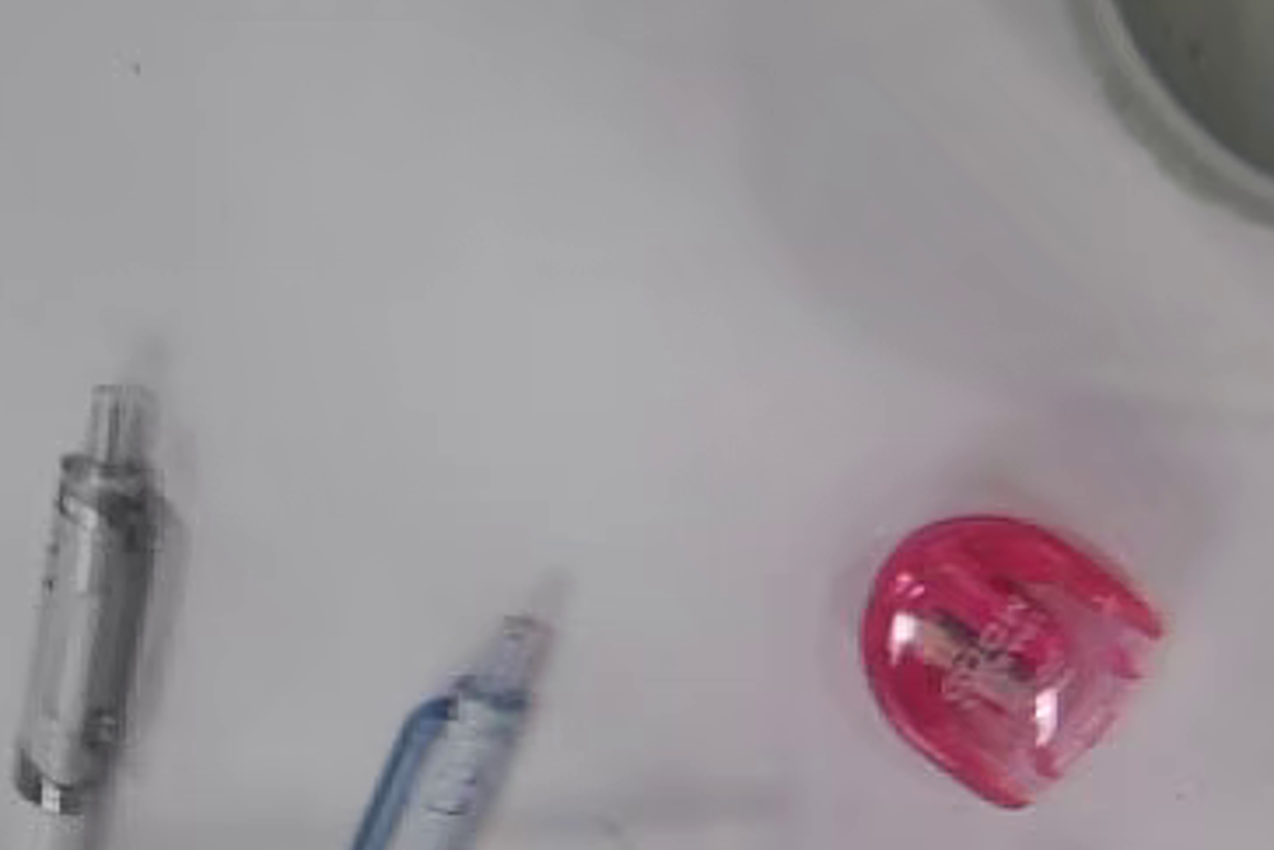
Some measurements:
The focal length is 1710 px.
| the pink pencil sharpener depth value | 9.6 inches |
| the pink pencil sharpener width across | 1.6 inches |
